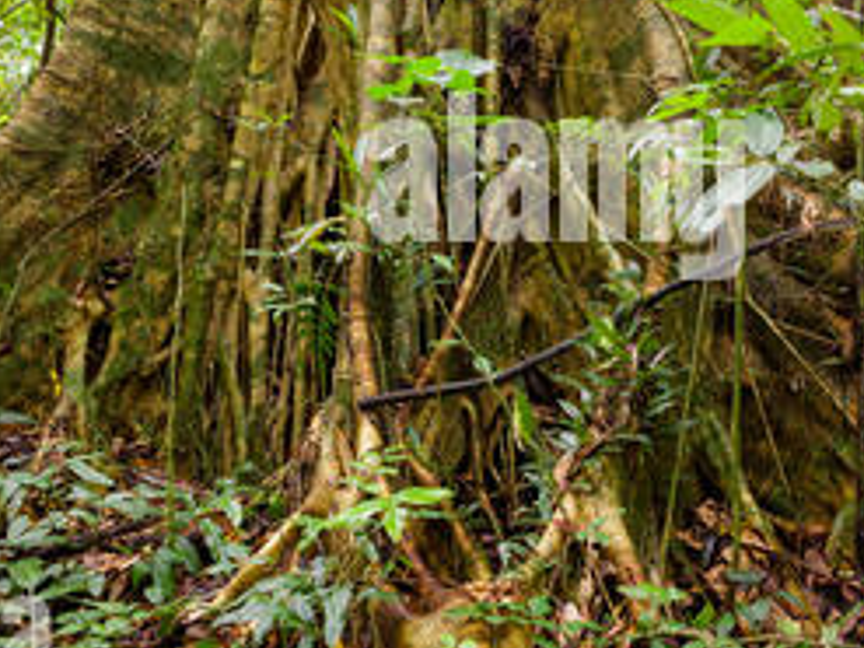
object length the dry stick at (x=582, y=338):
1.10 m
